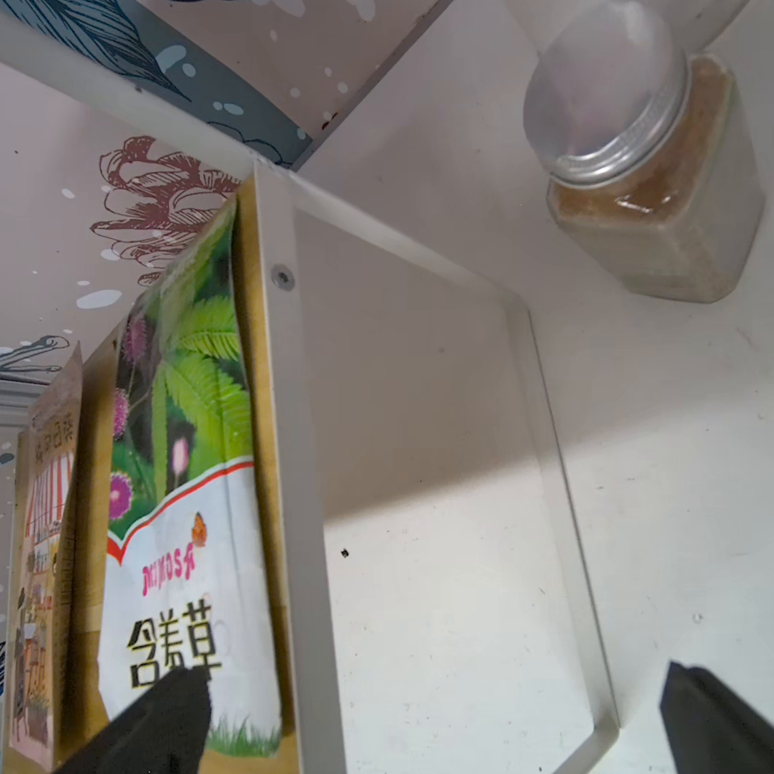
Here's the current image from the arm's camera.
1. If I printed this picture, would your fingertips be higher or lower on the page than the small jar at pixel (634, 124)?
Lower.
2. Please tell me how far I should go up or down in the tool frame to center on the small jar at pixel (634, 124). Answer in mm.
Up: 95 millimetres.
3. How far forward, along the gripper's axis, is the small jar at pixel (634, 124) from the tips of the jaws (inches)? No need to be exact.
3 inches.
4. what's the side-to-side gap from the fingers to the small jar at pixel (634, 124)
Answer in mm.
Right: 51 millimetres.
